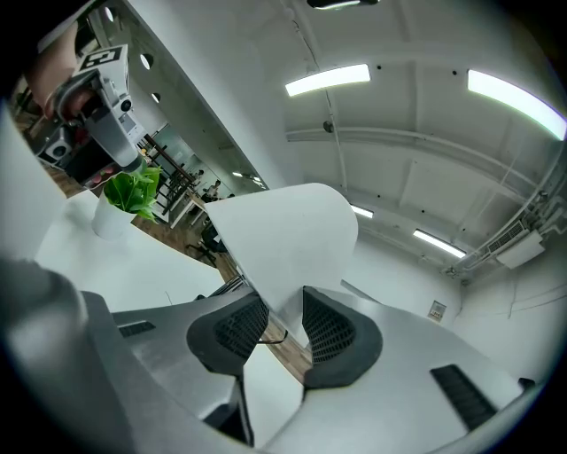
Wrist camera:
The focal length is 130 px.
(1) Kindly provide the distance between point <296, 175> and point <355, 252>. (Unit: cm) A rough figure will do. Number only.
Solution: 301
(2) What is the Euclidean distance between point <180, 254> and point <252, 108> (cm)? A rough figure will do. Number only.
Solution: 324
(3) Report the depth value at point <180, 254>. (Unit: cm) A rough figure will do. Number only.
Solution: 46
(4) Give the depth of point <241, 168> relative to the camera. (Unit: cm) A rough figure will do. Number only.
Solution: 629
